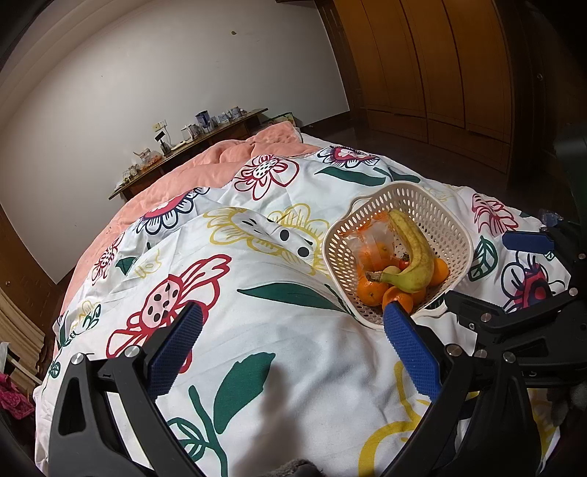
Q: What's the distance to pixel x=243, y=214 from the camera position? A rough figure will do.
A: 16 inches
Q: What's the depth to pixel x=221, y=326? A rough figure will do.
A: 7 inches
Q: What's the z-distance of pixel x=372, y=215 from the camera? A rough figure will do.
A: 12 inches
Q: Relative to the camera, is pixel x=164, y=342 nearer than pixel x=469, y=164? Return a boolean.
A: true
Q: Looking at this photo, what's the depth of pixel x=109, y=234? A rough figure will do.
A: 36 inches
